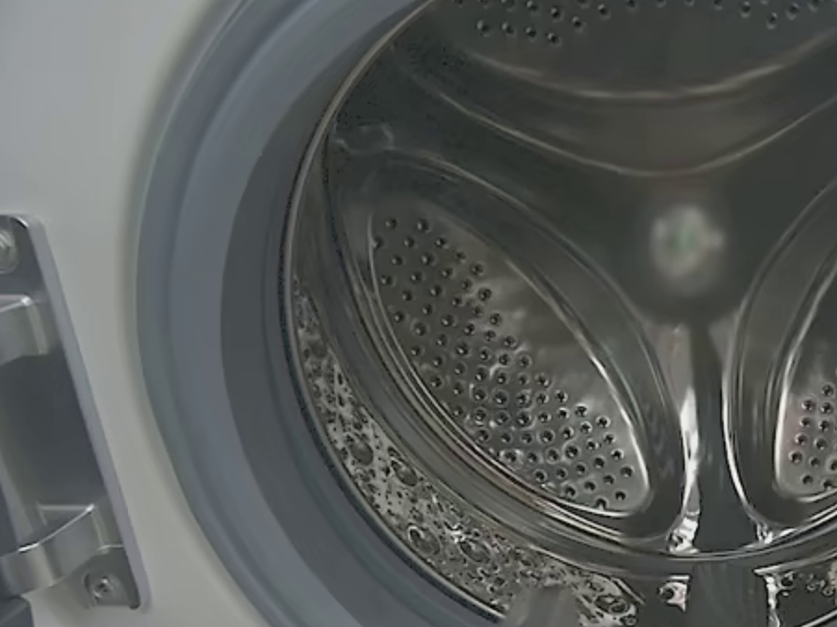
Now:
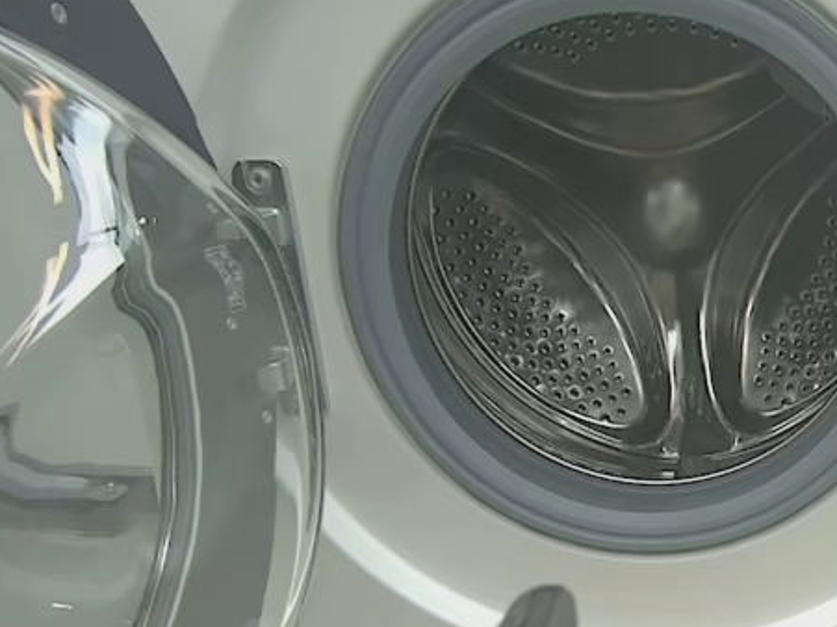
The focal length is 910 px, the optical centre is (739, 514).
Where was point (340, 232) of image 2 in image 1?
[139, 315]
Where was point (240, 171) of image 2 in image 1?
out of view
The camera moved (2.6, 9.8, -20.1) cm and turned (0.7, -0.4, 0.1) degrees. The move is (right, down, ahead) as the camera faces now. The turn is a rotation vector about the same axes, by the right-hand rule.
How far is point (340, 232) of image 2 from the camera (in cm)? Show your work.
In image 1: (139, 315)
Lens distortion: too large to triangulate
Estimated depth ≈ 49.6 cm
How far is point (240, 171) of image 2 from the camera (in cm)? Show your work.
In image 1: out of view, so can't triangulate
Estimated depth ≈ 47.2 cm
